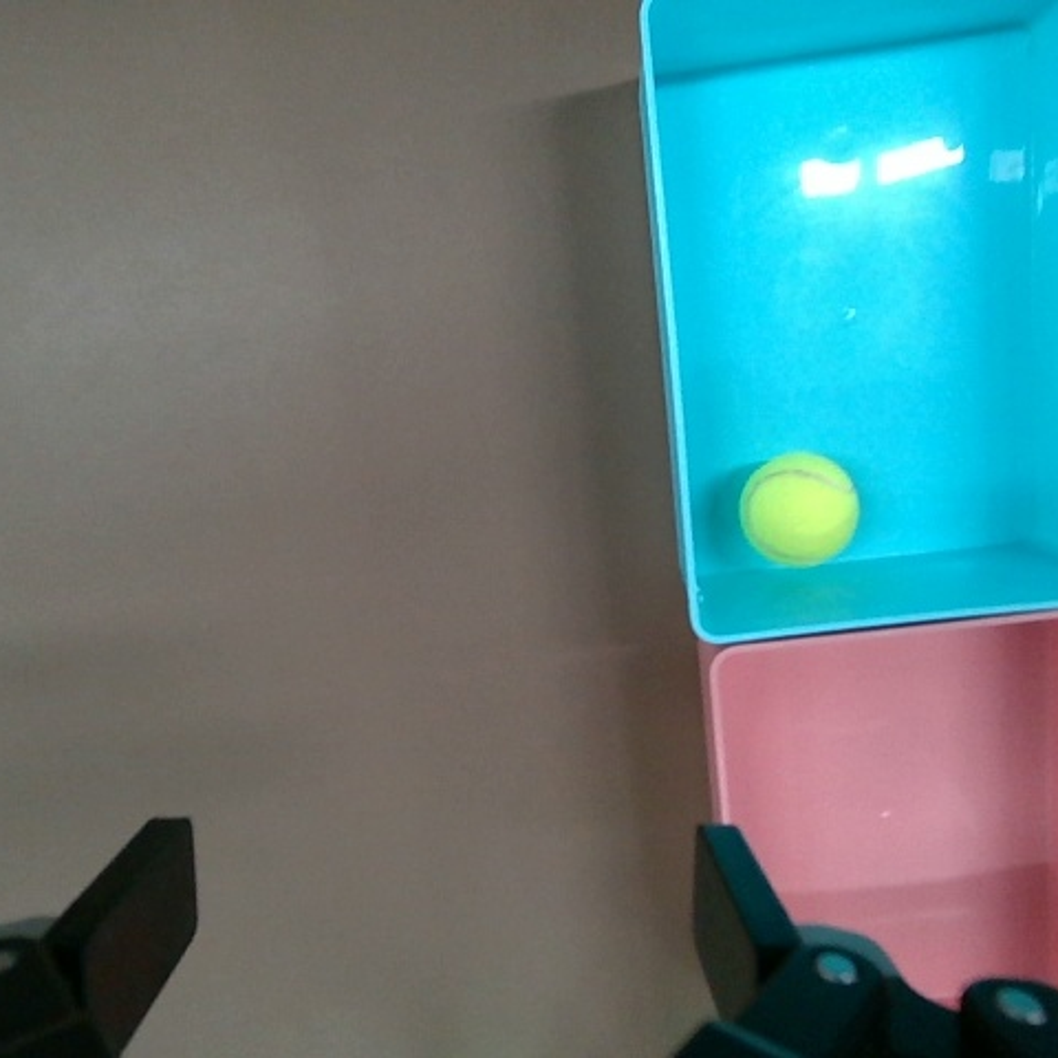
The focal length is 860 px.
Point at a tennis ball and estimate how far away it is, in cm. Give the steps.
Position in the image: (799, 501)
Opposite edges: (741, 509), (858, 509)
Size in the image = 858 − 741 = 117 px
Physical size ≈ 6.3 cm
Distance from the camera = focal length × physical size ÷ size in the image = 860 × 6.3 ÷ 117 = 46.3 cm
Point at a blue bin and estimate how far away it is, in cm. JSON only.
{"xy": [911, 197], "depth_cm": 49.4}
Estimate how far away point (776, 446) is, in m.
0.53
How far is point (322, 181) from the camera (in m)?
0.51
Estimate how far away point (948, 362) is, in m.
0.51
